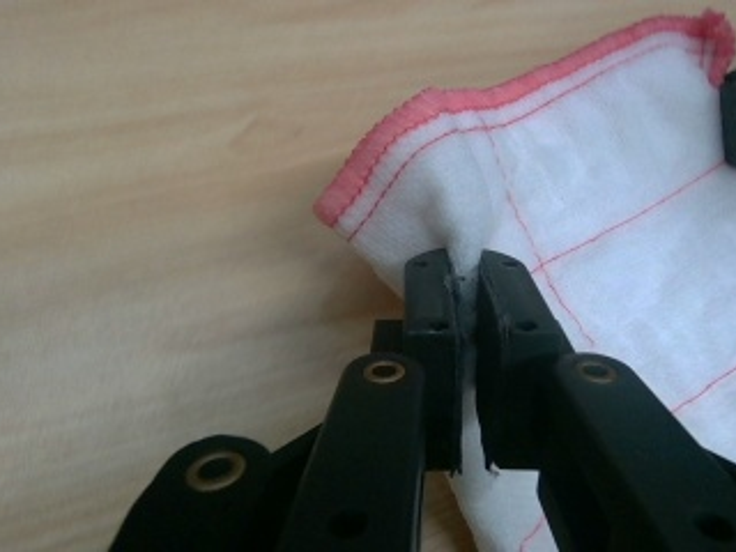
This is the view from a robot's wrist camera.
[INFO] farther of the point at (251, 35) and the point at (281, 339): the point at (251, 35)
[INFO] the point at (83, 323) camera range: 124 mm
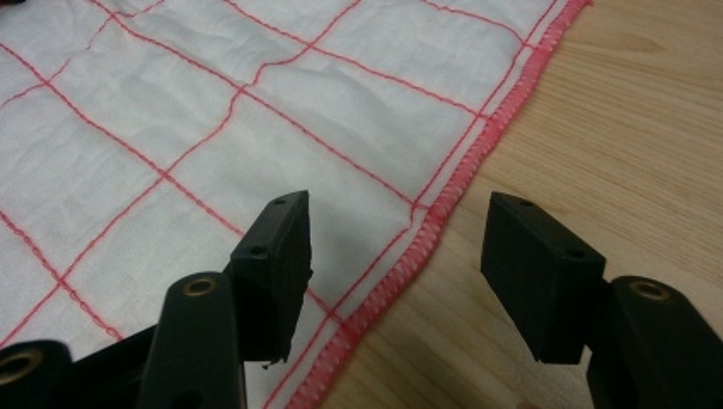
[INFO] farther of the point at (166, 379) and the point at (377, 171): the point at (377, 171)
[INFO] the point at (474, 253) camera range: 119 mm
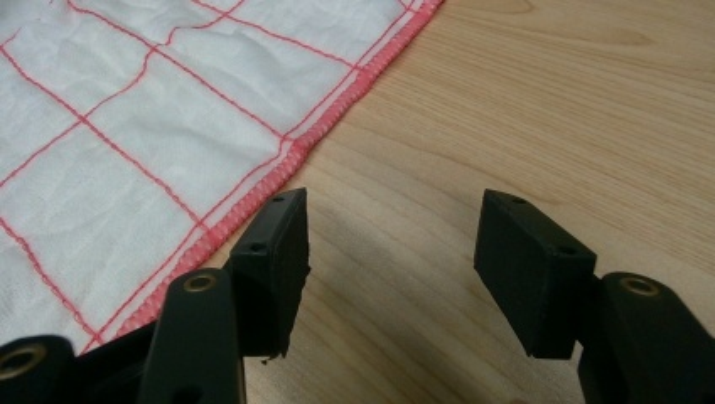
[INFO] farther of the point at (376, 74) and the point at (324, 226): the point at (376, 74)
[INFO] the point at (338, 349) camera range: 107 mm
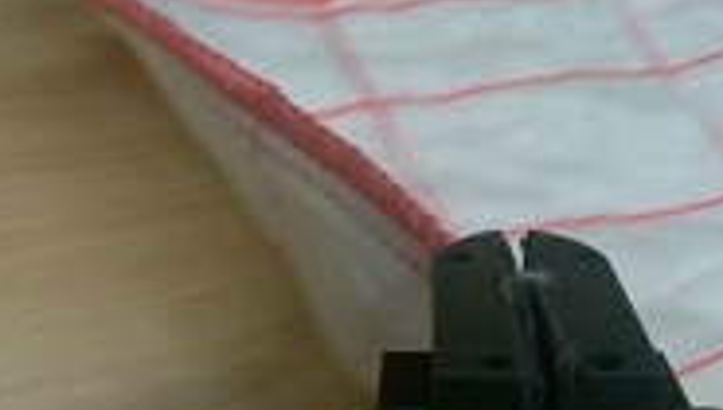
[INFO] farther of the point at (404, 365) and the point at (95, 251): the point at (95, 251)
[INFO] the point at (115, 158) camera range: 193 mm
